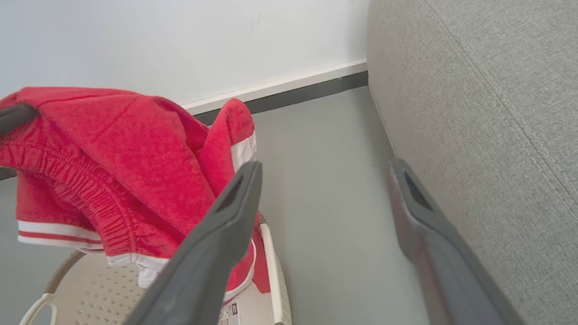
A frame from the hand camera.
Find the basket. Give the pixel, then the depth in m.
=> [80, 310], 0.465 m
